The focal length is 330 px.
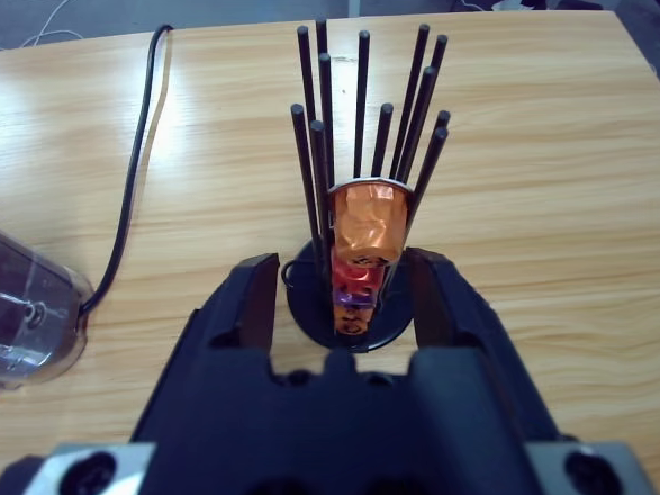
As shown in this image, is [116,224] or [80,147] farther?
[80,147]

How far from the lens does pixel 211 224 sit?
31.2 centimetres

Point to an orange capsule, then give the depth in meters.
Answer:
(364, 221), 0.106 meters

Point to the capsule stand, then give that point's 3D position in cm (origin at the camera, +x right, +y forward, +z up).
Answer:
[303, 300], at (-2.2, 27.0, -4.4)

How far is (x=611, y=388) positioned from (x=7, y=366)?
1.412ft

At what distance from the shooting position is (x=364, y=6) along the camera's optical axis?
169.4cm

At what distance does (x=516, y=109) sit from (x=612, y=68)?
15.2 cm

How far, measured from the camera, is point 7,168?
34.4cm

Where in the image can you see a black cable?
(137, 154)

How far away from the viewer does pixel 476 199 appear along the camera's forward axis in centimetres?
31.9

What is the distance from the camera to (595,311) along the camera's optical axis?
10.63 inches

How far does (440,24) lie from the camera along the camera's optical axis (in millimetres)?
430

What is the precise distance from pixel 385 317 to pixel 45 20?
2.36 meters

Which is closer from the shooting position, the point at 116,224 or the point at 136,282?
the point at 136,282

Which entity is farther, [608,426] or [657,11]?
[657,11]

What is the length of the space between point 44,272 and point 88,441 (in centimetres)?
12.6

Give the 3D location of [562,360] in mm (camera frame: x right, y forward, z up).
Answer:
(185, 253, -89)

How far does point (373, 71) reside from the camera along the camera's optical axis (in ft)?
1.30

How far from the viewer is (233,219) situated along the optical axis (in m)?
0.31

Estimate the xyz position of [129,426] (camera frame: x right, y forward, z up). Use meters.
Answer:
(-0.146, 0.237, -0.131)
